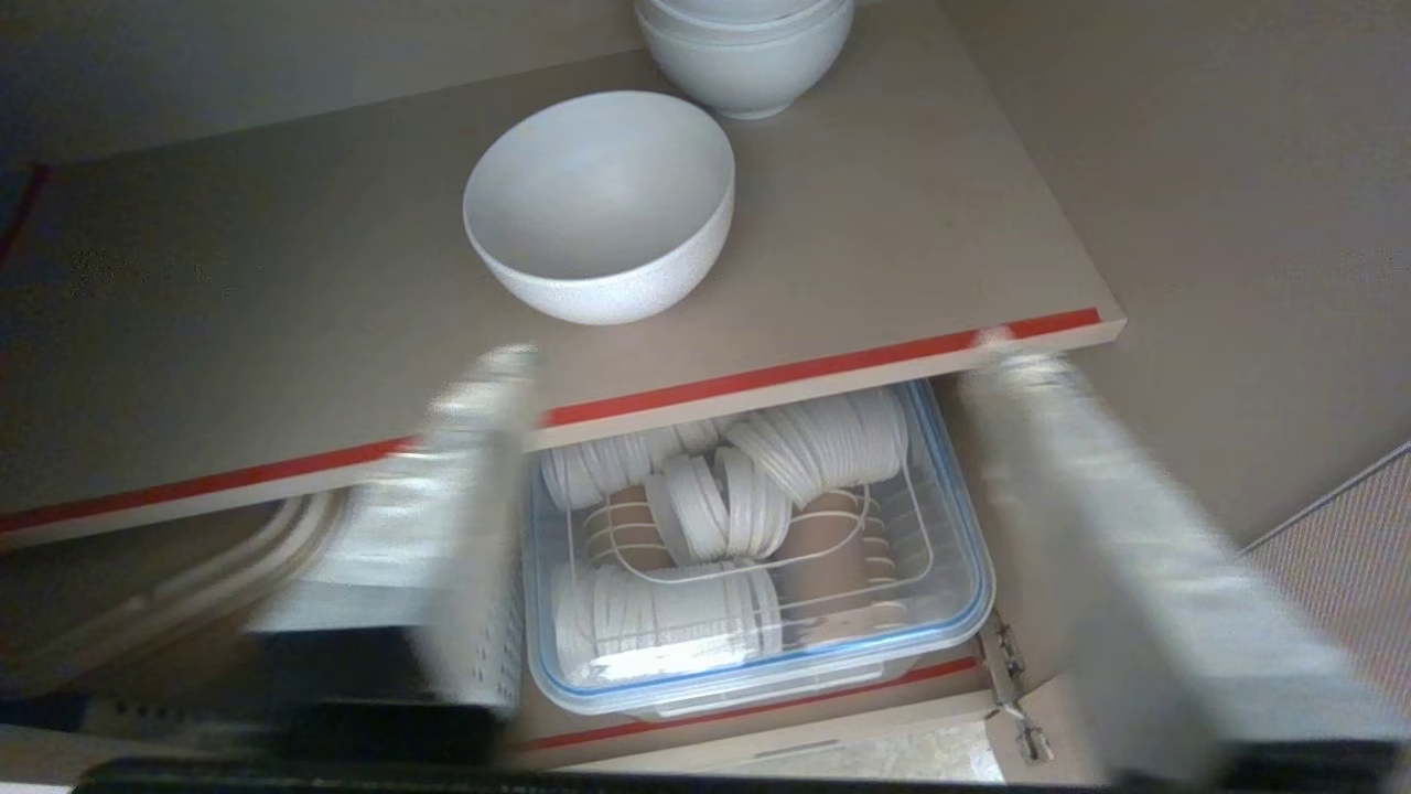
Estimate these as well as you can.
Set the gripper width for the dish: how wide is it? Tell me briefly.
Around 118 millimeters across.
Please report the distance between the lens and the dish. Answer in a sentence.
The camera is 345 millimeters from the dish.
